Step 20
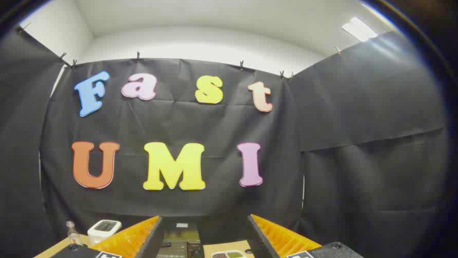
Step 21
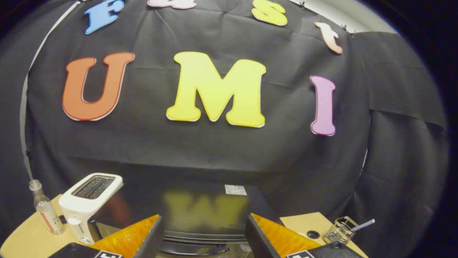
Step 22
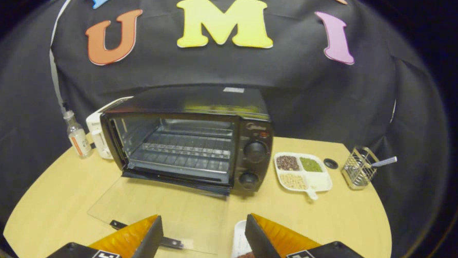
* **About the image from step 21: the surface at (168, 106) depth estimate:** 53.1 cm
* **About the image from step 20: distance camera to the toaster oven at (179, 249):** 38.8 cm
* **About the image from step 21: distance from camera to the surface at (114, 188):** 32.3 cm
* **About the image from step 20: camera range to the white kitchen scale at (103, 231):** 41.7 cm
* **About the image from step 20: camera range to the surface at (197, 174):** 88.9 cm
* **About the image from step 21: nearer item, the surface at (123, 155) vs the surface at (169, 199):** The surface at (169, 199)
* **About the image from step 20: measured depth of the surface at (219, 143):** 100.1 cm
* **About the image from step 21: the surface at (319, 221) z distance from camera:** 50.0 cm
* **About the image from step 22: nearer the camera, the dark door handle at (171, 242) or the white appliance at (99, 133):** The dark door handle
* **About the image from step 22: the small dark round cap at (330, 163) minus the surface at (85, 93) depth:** -13.1 cm
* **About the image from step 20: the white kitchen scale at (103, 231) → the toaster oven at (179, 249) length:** 38.5 cm
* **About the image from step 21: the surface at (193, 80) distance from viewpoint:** 55.5 cm
